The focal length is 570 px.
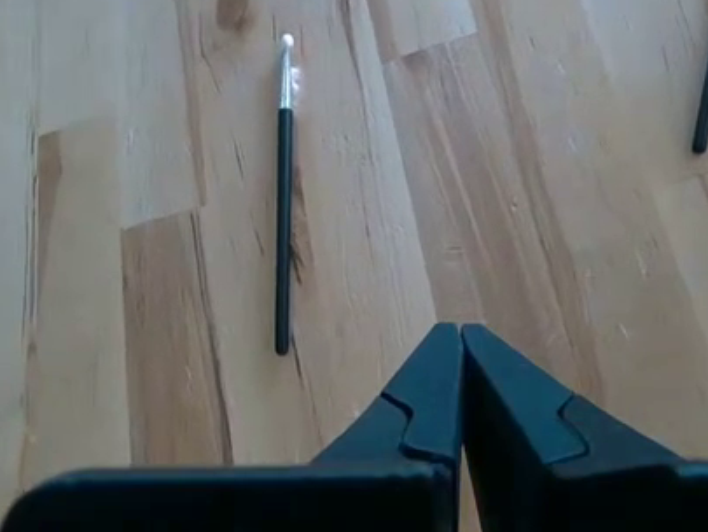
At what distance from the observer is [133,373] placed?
0.815 ft

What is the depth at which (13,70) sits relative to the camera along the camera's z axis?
1.040 ft

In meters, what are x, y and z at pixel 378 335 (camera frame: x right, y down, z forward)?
(0.010, 0.026, 0.219)

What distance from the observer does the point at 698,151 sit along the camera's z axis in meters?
0.20

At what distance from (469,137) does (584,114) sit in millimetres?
46

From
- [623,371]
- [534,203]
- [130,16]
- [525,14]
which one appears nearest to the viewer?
[623,371]

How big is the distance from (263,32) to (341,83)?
0.05m

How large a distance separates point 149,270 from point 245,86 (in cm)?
9.4

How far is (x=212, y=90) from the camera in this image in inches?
10.76

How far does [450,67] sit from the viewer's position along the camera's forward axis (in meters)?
0.24

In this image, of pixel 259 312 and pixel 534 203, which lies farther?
pixel 259 312

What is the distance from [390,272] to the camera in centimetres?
22.4

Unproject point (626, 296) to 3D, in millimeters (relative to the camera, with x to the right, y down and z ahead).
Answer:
(97, 11, 194)

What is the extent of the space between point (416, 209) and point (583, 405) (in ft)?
0.53

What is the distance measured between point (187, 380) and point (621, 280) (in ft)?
0.57

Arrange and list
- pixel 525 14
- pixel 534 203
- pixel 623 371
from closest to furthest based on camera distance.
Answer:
pixel 623 371 < pixel 534 203 < pixel 525 14

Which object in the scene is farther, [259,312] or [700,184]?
[259,312]

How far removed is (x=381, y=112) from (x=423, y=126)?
2.0cm

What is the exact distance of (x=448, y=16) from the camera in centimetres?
24.4

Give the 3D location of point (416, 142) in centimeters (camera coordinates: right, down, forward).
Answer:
(2.6, -5.1, 23.4)

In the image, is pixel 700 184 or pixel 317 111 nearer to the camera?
pixel 700 184

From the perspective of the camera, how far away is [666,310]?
18.8 centimetres

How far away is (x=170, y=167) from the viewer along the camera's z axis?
0.27m
